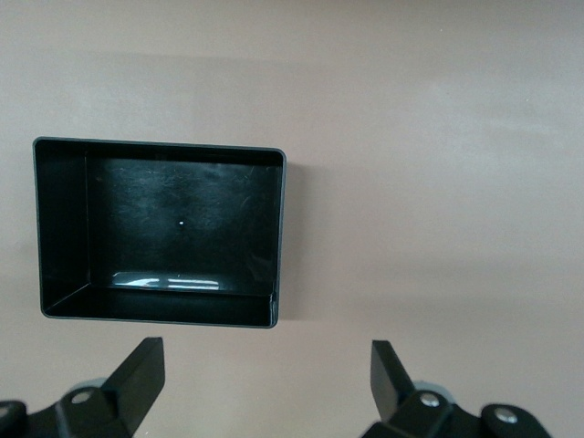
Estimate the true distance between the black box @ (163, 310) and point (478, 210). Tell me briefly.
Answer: Point (478, 210) lies at a distance from the black box @ (163, 310) of about 50.5 cm.
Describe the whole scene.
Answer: An empty black rectangular container sits on a smooth, pale beige surface, on the left side of the view. Two black gripper fingers with metal screws reach in from the bottom edge. The rest of the surface is bare, with some soft shadows and reflections.
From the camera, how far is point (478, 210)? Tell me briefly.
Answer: Seen from the camera, point (478, 210) lies at a depth of 56.4 cm.
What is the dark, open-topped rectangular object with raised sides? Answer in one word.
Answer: Box
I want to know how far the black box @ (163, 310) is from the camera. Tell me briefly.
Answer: Measured from the camera, the black box @ (163, 310) is 49.5 cm away.
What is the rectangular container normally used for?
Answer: It is normally used for holding or storing small items.
